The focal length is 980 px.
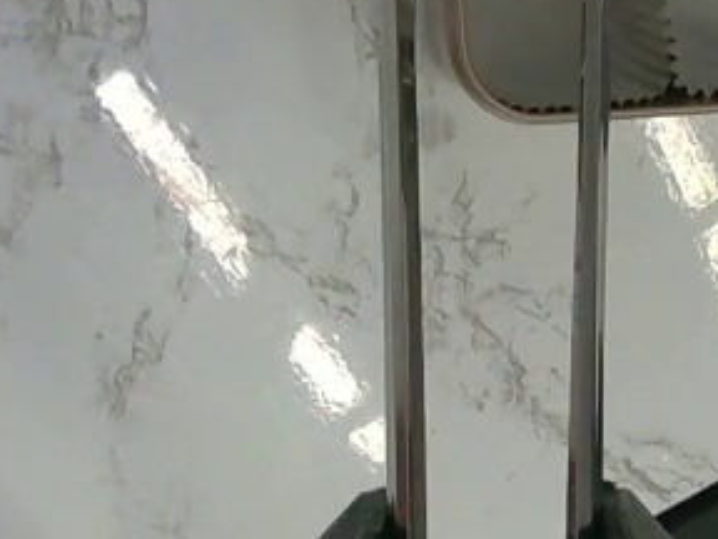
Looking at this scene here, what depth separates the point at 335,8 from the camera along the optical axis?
0.973ft

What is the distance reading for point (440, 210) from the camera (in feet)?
1.034

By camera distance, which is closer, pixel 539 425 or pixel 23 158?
pixel 23 158

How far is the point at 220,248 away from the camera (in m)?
0.317

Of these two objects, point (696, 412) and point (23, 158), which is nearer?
point (23, 158)

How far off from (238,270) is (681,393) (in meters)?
0.160

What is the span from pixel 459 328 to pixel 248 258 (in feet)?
0.237

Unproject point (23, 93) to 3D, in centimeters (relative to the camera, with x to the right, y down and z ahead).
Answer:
(-9.4, -4.9, 30.2)

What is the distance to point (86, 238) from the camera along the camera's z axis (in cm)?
31.5

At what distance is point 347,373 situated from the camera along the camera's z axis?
0.331m

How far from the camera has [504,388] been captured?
335 mm

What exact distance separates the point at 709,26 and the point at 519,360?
0.404ft

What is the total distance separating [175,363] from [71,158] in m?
0.070

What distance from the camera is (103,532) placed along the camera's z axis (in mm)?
346

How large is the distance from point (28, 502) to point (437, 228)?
0.166 meters

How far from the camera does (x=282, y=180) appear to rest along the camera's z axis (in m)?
0.311

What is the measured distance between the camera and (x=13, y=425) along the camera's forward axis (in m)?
0.333

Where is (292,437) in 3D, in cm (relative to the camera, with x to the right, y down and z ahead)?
(-2.2, 5.8, 33.8)

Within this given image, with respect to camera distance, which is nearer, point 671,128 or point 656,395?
point 671,128

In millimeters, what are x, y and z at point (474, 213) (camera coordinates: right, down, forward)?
(38, -18, 316)

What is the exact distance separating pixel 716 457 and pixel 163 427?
199 mm
